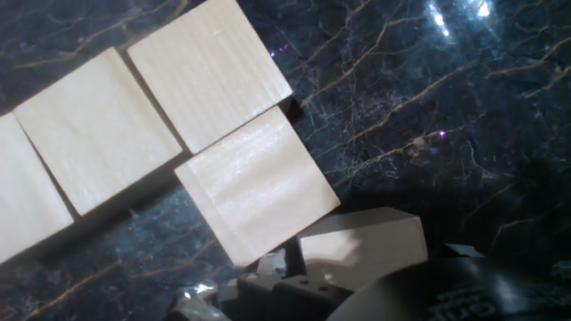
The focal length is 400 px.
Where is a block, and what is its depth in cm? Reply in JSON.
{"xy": [256, 185], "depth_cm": 19.7}
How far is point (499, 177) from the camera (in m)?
0.259
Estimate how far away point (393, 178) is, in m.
0.257
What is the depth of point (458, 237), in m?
0.257
